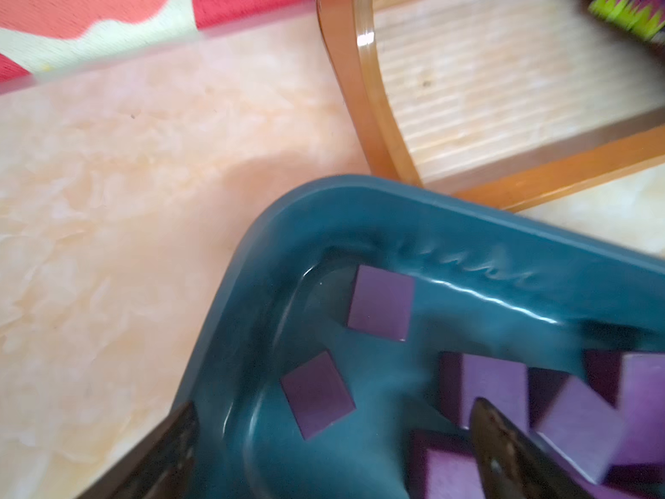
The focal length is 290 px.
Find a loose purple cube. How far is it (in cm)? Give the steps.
Location: (318, 393)
Edge pixels: (290, 408), (343, 381)
Span in pixels = √((343 - 290)² + (408 - 381)²) = 59 px
Real span ≈ 2.9 cm
Distance from the camera = focal length · real span / span in pixels = 290 · 2.9 / 59 = 14.3 cm
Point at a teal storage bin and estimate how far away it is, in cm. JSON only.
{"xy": [263, 275], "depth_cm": 13.4}
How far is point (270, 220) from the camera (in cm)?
11.8
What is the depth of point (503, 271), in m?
0.143
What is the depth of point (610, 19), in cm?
21.8
